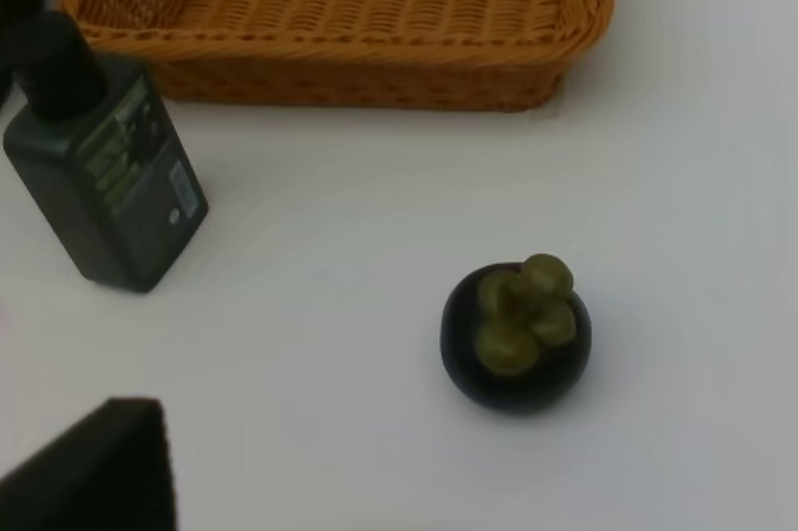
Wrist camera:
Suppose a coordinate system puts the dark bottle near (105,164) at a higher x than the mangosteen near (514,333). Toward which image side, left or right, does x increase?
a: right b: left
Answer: b
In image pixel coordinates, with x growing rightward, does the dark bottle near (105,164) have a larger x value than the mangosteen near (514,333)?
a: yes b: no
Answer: b
